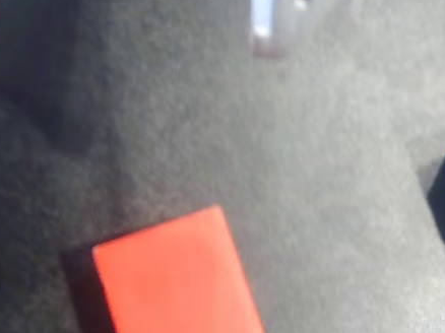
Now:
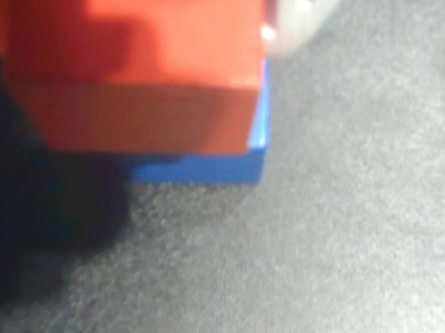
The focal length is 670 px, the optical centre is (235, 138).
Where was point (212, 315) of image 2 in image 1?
out of view
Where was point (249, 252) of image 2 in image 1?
out of view
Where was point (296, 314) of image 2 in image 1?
out of view
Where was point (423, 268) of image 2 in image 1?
out of view
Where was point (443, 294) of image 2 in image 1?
out of view
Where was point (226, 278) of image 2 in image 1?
out of view
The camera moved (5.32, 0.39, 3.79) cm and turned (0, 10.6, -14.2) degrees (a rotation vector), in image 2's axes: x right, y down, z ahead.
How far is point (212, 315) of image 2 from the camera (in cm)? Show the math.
Same point in image 1: out of view, so can't triangulate
Depth: about 13.7 cm
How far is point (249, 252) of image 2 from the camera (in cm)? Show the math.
Same point in image 1: out of view, so can't triangulate
Depth: about 14.1 cm
